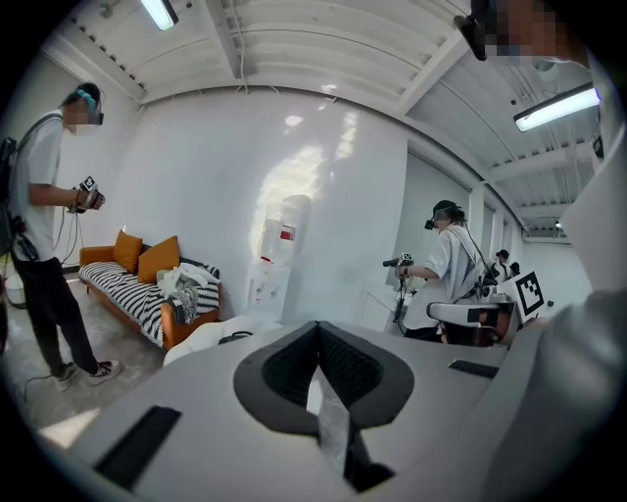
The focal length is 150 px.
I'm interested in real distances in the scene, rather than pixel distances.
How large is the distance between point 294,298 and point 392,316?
34.01 inches

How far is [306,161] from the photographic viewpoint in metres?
1.28

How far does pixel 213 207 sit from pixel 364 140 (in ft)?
5.54

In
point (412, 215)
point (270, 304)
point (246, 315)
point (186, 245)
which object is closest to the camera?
point (246, 315)

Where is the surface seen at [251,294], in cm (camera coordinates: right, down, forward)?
(-46.3, 32.8, 101.5)

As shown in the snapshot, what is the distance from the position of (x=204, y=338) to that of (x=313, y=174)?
1.54 metres

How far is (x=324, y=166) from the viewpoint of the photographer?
4.277 feet

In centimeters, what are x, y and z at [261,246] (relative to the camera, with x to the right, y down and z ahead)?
(-40.1, -2.6, 107.8)

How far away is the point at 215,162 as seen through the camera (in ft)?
3.92

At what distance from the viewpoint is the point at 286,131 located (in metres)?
1.24

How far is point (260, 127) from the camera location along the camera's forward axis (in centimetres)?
121.0

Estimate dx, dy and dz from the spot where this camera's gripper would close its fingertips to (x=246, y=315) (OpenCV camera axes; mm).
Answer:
(-484, 404, 825)

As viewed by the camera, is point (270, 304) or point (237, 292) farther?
point (237, 292)

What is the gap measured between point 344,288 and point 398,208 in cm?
101.1

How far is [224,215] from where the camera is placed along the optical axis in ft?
4.09

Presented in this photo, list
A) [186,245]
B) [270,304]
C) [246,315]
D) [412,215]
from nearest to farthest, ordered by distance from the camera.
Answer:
[246,315]
[270,304]
[186,245]
[412,215]

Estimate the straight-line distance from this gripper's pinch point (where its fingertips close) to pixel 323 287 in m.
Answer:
1.32

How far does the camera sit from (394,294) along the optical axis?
1208mm

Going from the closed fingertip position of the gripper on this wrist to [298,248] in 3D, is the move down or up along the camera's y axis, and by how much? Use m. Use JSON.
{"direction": "up", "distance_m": 0.067}

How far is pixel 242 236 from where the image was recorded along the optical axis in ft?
4.20

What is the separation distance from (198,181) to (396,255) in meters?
2.22

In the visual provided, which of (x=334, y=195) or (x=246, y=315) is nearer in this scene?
(x=246, y=315)

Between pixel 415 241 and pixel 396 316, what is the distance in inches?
40.78

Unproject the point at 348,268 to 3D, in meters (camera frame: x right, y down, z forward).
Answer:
(0.326, 0.174, 1.397)

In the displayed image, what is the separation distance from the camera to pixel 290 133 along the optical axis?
1246mm

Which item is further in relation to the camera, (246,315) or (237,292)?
(237,292)

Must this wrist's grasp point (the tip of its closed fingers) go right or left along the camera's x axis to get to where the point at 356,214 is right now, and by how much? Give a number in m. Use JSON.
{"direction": "right", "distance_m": 0.391}
